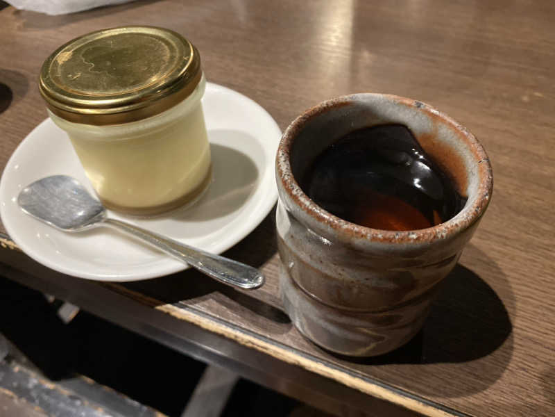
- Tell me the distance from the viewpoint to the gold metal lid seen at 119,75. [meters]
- about 0.275 meters
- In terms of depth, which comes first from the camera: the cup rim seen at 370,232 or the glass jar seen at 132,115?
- the cup rim
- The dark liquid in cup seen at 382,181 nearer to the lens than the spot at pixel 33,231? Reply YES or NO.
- YES
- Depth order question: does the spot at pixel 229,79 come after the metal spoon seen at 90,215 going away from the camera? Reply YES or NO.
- YES
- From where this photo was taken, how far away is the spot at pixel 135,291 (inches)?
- about 11.1 inches
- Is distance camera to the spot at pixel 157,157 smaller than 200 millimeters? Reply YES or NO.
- NO
